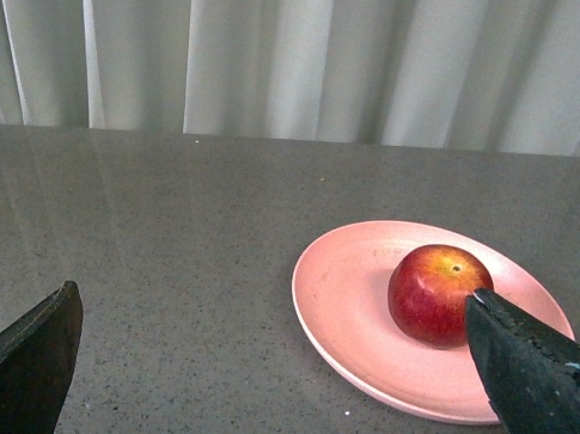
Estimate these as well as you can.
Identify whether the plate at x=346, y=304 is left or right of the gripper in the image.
Right
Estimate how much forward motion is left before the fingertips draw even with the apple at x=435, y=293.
Around 19.7cm
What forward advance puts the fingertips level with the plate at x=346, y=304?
Around 24.5cm
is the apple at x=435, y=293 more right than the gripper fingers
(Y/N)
Y
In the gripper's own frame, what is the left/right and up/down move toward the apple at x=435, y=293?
Right by 15.0cm, down by 16.9cm
